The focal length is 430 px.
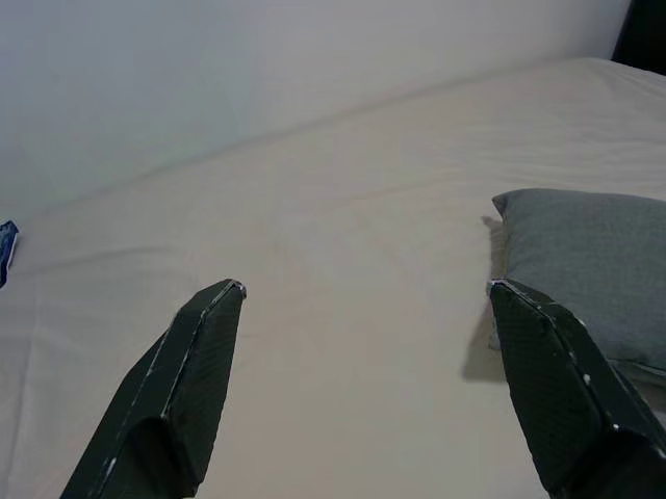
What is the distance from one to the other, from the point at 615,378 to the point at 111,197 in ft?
2.911

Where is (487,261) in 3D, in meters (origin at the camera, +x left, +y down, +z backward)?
(-0.194, 0.017, -0.537)

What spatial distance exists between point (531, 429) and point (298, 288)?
0.467 metres

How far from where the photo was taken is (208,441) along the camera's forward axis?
3.24 inches

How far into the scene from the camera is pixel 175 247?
2.168ft

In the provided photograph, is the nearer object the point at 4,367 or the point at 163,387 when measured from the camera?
the point at 163,387

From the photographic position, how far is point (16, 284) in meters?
0.667

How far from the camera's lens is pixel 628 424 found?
64 millimetres

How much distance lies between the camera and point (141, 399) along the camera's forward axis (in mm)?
68

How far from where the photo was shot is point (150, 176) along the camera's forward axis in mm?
843

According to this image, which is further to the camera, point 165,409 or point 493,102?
point 493,102

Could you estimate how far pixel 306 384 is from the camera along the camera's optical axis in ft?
1.440

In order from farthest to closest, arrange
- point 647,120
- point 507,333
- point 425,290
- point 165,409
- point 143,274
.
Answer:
point 647,120
point 143,274
point 425,290
point 507,333
point 165,409

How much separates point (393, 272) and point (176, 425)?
0.485m

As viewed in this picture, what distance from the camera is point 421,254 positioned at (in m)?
0.565

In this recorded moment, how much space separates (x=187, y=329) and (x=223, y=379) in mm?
18

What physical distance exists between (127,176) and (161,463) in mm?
871

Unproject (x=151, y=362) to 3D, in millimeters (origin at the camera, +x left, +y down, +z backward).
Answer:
(33, 20, -75)

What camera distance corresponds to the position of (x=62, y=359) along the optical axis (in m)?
0.535

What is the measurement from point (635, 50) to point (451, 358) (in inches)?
40.97

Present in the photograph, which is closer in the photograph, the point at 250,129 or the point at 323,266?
the point at 323,266

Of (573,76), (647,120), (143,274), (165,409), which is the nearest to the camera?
(165,409)

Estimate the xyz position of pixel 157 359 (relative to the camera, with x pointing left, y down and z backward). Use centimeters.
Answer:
(3.2, 2.0, -7.6)
